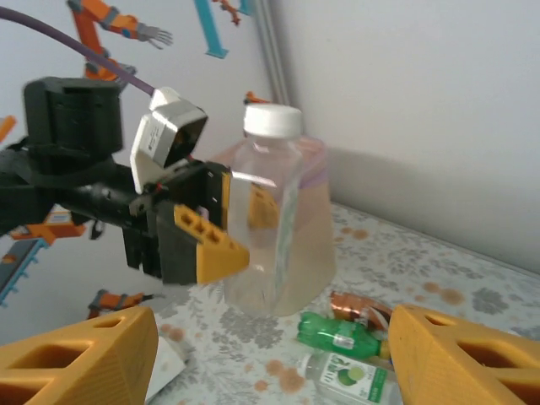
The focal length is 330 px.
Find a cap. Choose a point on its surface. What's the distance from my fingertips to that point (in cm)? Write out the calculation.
Where the fingertips would meet: at (272, 322), depth ≈ 9.4 cm
Cap: at (276, 121), depth ≈ 21.7 cm
Ahead = object depth − fingertip depth = 21.7 − 9.4 = 12.3 cm
Right of the fingertips ≈ 0.3 cm
Down from the fingertips ≈ -8.6 cm
Straight-line distance = √(ahead² + right² + down²) = √(12.3² + 0.3² + (-8.6)²) = 15.0 cm
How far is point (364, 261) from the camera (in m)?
0.766
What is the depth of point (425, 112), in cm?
67.7
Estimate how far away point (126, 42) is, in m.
0.666
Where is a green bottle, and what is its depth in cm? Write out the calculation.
Location: (346, 337)
Edges: (340, 353), (348, 321)
Size in pixels = √((348 − 340)² + (353 − 321)²) = 33 px
Actual size ≈ 5.4 cm
Depth = focal length × actual size / size in pixels = 330 × 5.4 / 33 = 54.0 cm
